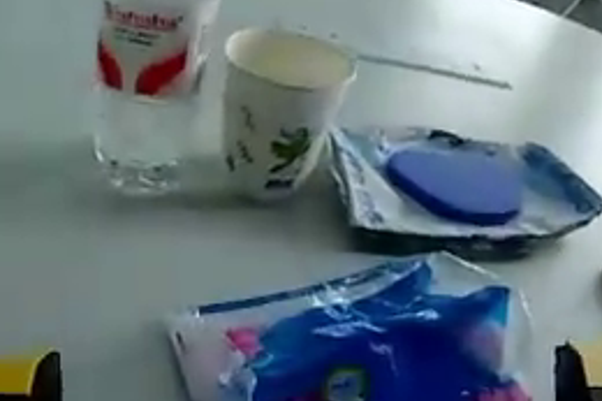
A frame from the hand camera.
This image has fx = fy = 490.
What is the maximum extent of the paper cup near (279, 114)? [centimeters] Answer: 9.2 cm
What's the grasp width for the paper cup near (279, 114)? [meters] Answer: 0.054 m
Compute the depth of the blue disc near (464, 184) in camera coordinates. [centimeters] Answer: 31.8 cm
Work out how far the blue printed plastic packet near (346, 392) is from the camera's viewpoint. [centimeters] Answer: 16.2 cm
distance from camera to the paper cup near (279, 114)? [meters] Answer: 0.233 m
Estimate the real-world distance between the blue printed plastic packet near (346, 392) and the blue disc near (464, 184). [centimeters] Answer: 19.4 cm
